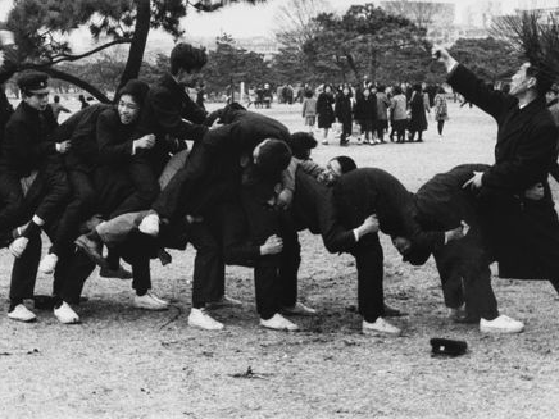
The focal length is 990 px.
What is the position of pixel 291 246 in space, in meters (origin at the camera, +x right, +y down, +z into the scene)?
(0.08, 0.25, 6.68)

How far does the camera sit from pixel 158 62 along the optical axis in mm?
48402

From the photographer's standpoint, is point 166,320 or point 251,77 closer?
point 166,320

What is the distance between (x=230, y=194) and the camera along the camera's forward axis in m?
6.40

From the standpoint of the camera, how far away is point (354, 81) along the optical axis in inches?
2165

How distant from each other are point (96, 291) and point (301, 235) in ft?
11.5

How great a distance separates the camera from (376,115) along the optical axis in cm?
2426

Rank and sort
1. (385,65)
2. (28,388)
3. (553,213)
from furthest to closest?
(385,65) > (553,213) > (28,388)

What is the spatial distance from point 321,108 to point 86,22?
12867mm

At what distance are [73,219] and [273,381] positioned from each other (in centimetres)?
204

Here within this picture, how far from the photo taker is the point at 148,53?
5323 centimetres

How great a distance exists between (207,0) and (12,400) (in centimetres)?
968

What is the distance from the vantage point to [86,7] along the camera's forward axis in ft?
40.2

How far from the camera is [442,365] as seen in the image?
5.35 metres

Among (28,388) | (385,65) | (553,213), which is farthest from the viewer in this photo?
(385,65)

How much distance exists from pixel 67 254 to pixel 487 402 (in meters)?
3.22

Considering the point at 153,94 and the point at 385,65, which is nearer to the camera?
the point at 153,94

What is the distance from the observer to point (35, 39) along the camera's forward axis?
12644mm

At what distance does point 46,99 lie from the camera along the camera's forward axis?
6.62m

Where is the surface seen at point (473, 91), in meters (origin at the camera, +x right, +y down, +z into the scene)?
(1.21, -0.73, 6.15)

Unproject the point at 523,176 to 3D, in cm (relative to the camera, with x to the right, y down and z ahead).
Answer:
(142, -19, 576)

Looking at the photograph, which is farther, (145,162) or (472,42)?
(472,42)

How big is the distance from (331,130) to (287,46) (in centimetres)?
3696
